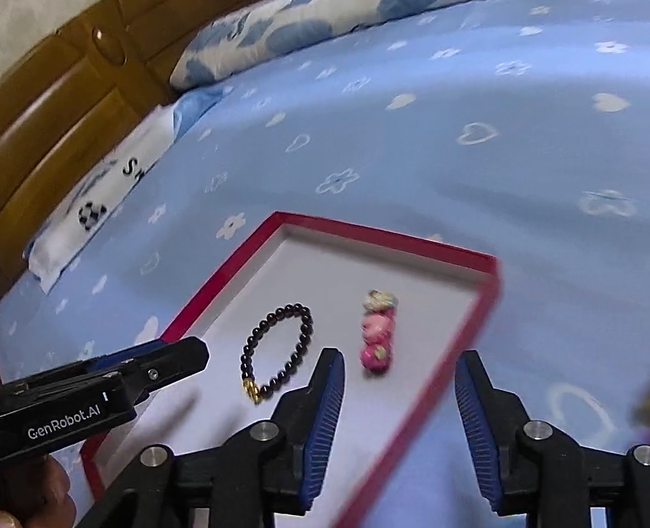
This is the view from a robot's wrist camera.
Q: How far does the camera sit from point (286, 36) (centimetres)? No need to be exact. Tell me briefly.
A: The distance from the camera to point (286, 36) is 92 cm.
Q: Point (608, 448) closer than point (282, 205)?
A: yes
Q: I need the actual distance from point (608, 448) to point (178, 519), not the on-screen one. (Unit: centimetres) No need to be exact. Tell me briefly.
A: A straight line from point (608, 448) to point (178, 519) would be 17 cm long.
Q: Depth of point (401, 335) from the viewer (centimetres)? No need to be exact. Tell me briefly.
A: The distance from the camera to point (401, 335) is 22 cm.
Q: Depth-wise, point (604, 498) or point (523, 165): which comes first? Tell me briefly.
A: Out of point (604, 498) and point (523, 165), closest to the camera is point (604, 498).
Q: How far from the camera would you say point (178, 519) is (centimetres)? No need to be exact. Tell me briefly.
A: Point (178, 519) sits 5 cm from the camera.
